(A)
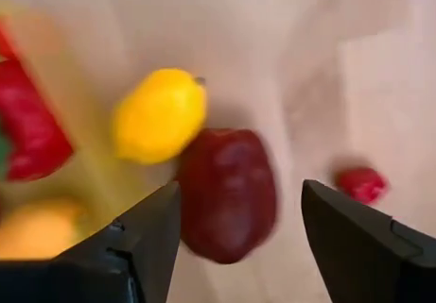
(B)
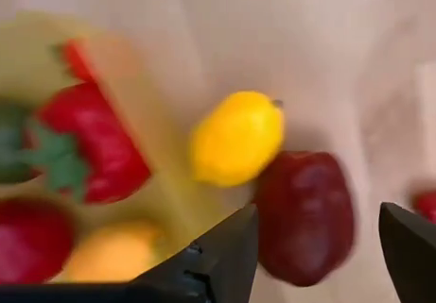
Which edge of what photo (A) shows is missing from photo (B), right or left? Right
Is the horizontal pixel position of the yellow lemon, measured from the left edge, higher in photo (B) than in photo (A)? Yes
